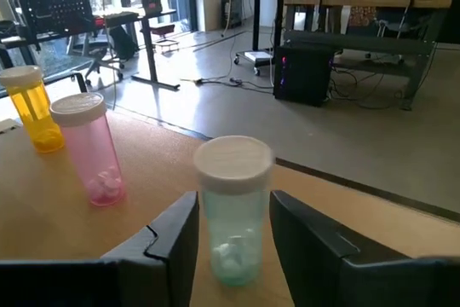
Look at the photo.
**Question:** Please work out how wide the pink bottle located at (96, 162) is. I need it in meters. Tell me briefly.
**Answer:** The pink bottle located at (96, 162): about 0.024 m.

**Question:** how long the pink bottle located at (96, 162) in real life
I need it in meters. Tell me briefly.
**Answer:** It comes to about 0.065 m.

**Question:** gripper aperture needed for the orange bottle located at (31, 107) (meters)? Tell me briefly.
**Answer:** I'd say 0.023 m.

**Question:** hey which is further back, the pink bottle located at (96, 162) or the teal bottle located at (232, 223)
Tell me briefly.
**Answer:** The pink bottle is farther.

